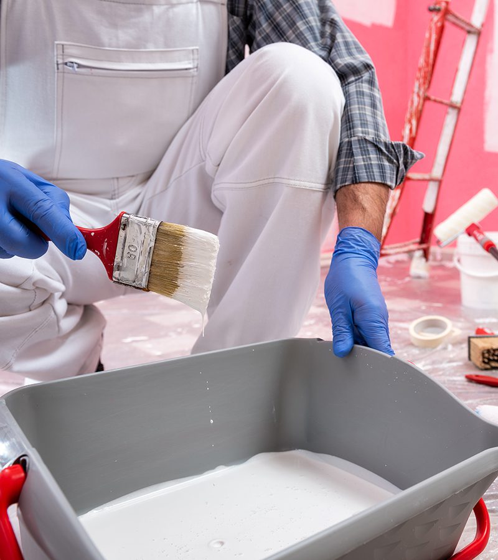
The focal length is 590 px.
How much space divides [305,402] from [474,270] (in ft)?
3.59

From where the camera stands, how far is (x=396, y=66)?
263cm

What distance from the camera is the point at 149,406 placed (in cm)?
69

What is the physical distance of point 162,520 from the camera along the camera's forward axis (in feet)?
2.12

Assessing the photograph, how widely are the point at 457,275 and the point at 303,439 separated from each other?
66.3 inches

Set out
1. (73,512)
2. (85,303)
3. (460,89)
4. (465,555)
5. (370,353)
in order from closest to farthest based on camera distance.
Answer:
(73,512), (465,555), (370,353), (85,303), (460,89)

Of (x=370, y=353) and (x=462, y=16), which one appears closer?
(x=370, y=353)

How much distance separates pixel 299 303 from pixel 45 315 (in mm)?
365

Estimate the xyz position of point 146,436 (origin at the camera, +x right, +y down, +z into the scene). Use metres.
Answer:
(-0.12, 0.18, 0.70)

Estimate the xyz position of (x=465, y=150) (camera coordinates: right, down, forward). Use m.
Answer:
(0.91, -0.54, 2.48)

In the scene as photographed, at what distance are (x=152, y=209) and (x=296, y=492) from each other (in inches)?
19.6

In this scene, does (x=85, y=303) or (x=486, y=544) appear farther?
(x=85, y=303)

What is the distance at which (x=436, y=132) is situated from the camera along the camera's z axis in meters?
2.56

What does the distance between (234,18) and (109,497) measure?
0.77m

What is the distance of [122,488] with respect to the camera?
691mm

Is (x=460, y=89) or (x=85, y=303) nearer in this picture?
(x=85, y=303)

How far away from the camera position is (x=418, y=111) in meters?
2.14

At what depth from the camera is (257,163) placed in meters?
0.83

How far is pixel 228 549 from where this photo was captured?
593mm

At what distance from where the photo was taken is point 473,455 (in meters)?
0.57

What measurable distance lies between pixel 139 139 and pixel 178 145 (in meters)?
0.06

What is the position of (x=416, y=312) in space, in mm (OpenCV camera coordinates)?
(477, 93, 1683)

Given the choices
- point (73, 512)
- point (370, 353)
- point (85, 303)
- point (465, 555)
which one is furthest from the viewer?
point (85, 303)
